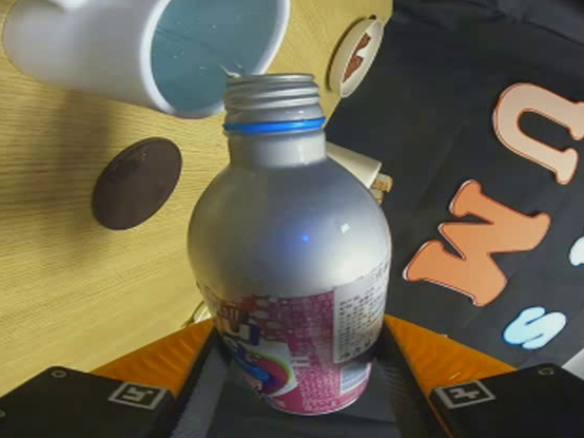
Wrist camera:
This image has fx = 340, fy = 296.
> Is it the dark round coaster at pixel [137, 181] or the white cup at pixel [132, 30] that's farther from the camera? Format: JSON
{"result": "dark round coaster"}
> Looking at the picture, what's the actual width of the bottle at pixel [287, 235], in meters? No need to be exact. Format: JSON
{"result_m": 0.06}
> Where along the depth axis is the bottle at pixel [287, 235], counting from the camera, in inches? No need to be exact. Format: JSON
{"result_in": 3}
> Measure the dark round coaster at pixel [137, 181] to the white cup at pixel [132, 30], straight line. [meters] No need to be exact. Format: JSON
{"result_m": 0.23}
